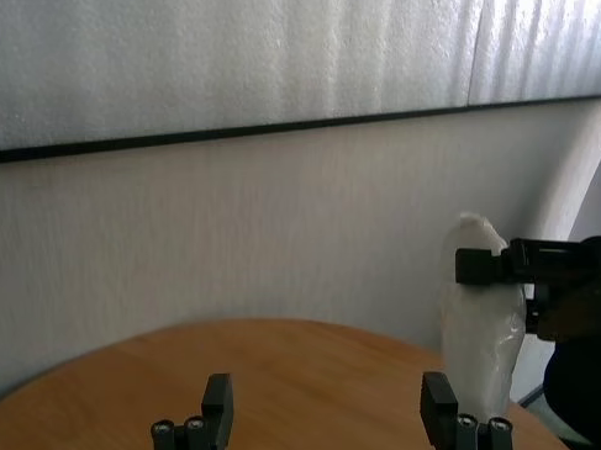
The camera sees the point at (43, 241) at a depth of 49.5 cm.
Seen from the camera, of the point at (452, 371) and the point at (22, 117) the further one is the point at (22, 117).
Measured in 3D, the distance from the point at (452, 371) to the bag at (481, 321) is 3.0 cm.
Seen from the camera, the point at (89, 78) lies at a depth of 45.9 cm.
